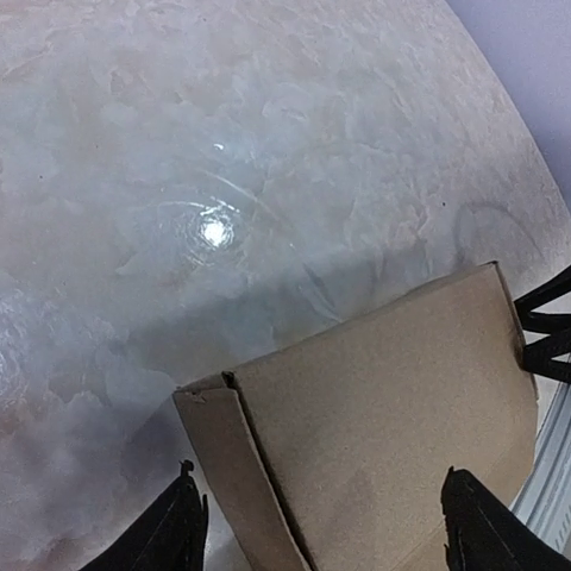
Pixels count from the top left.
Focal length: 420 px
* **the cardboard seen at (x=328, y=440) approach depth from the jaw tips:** 0.032 meters.
